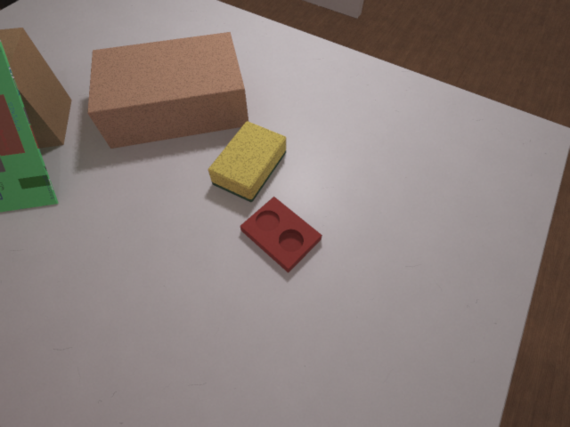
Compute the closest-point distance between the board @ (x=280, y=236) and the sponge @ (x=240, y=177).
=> 0.8 inches
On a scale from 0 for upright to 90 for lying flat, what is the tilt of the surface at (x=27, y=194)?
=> 41°
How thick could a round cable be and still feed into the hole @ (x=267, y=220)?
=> 1.2 inches
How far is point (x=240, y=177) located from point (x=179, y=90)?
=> 6.0 inches
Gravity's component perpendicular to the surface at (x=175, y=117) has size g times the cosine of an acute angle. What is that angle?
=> 90°
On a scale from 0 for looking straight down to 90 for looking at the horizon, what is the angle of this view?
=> 30°
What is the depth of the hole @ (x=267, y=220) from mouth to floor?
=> 0.2 inches
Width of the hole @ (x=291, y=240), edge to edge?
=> 1.2 inches
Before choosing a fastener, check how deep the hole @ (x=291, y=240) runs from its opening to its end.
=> 0.4 inches
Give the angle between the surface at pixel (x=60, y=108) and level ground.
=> 90°
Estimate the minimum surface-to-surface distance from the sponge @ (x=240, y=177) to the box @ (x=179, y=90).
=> 0.9 inches
